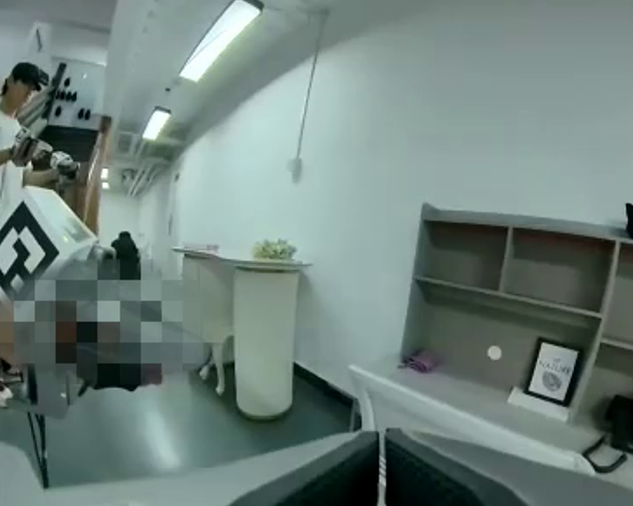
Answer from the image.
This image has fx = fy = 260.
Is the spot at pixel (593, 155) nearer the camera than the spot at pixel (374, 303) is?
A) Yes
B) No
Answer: A
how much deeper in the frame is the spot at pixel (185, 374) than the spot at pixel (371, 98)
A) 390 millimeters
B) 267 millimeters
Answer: B
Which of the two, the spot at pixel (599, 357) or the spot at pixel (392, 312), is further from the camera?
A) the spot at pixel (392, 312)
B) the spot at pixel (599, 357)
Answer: A
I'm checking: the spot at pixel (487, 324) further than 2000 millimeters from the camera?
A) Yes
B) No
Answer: B
